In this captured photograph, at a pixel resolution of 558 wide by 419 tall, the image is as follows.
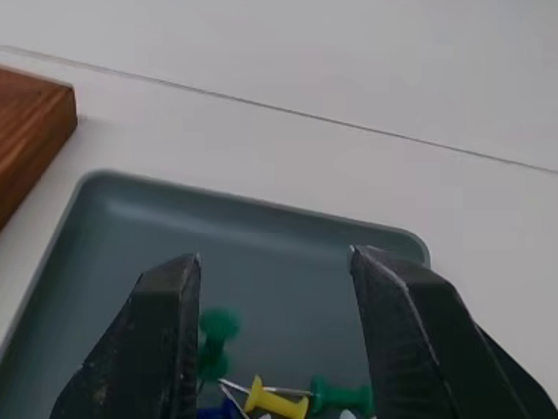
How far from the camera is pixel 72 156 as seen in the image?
0.170m

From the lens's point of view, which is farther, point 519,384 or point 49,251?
point 49,251

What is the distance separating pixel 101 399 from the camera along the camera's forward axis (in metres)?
0.062

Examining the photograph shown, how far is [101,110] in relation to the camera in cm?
18.7

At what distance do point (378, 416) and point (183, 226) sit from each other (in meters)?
0.083

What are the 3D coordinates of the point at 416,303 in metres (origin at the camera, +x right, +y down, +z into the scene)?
(0.017, 0.012, 0.075)

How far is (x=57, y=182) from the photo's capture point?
162mm

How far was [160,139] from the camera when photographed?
0.184 meters

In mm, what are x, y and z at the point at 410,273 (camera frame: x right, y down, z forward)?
(19, 9, 84)

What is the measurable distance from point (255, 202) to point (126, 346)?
9.5cm

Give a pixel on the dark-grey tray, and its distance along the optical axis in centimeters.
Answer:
(201, 202), 15.7 centimeters

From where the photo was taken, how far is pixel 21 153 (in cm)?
14.7

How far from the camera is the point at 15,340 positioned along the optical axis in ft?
0.386

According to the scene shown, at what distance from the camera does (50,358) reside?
0.397 feet

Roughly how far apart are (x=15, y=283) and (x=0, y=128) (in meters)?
0.044

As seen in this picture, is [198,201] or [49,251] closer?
[49,251]

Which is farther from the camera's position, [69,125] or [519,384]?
[69,125]
